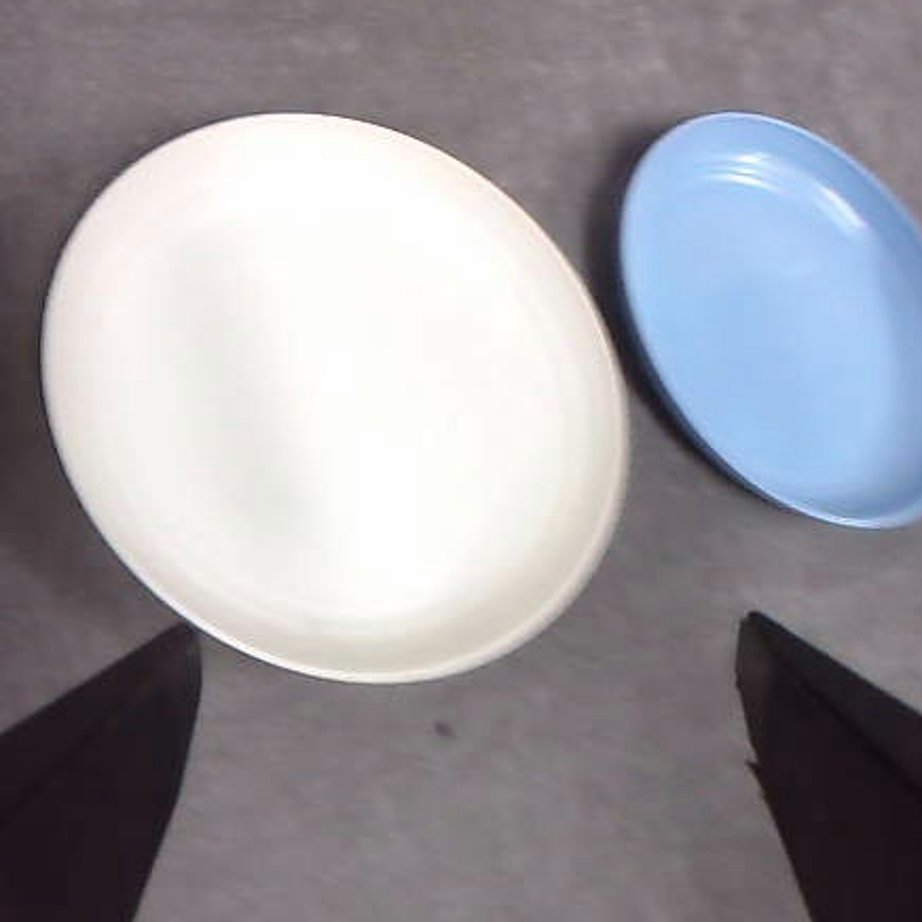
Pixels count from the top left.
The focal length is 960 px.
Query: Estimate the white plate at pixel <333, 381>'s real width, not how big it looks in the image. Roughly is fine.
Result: Approx. 20 cm.
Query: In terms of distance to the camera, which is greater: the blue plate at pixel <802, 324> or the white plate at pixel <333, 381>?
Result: The blue plate.
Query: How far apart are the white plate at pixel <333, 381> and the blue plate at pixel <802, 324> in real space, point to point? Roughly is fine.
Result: Approx. 24 cm.
